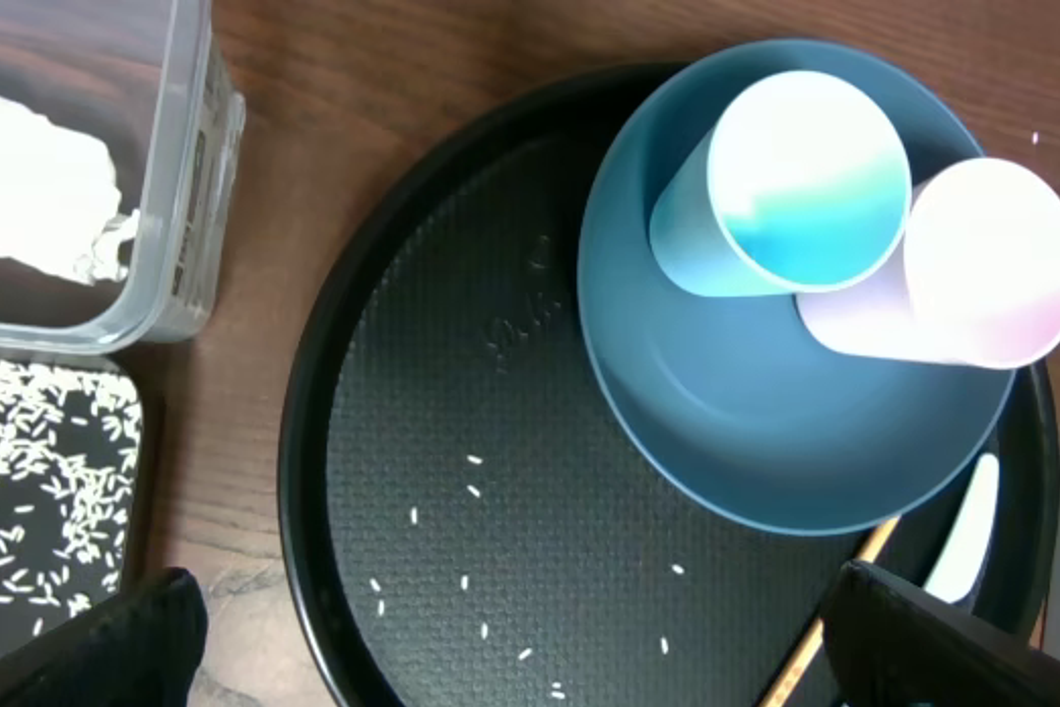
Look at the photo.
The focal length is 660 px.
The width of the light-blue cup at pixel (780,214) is 8.3 centimeters.
